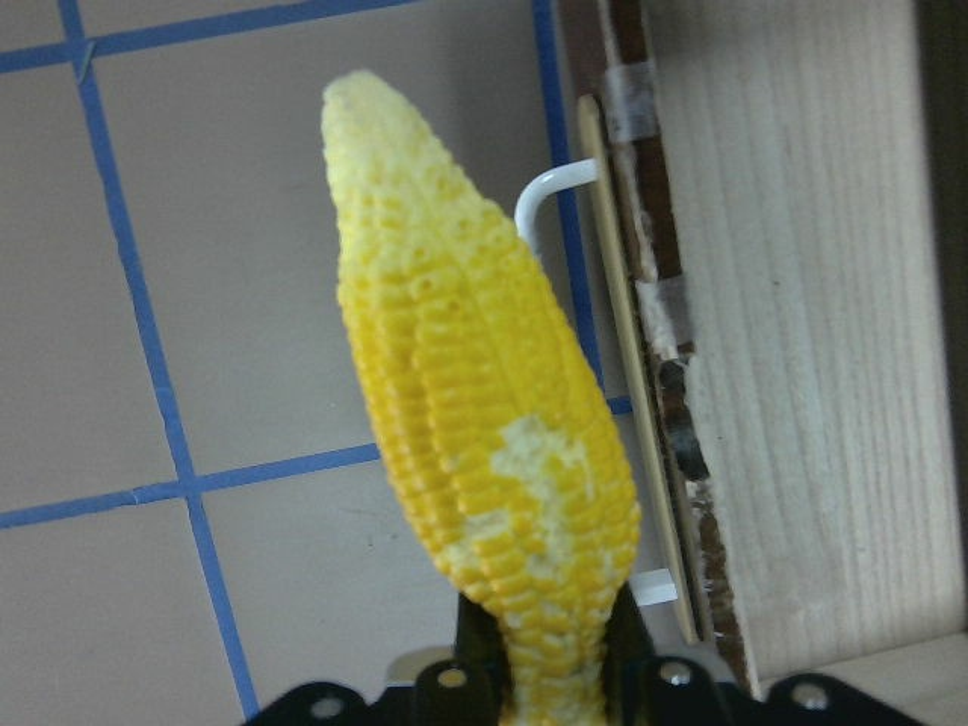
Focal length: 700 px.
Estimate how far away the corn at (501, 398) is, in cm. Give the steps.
True span ≈ 4.2 cm
Opposite edges: (370, 424), (594, 380)
Span in pixels = sqrt((594 - 370)^2 + (424 - 380)^2) = 228 px
Depth = focal length * true span / span in pixels = 700 * 4.2 / 228 = 12.9 cm
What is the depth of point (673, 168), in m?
0.27
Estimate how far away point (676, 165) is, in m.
0.27
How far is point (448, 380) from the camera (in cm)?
11.9
